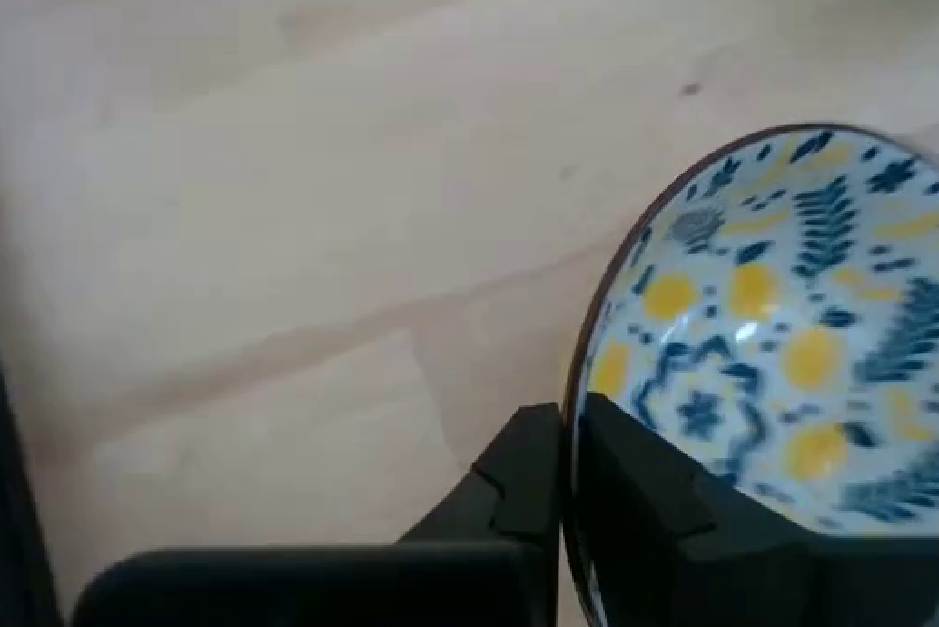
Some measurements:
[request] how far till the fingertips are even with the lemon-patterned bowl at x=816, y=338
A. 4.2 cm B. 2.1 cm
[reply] A
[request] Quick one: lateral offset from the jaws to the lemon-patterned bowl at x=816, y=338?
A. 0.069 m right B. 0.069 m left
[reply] A
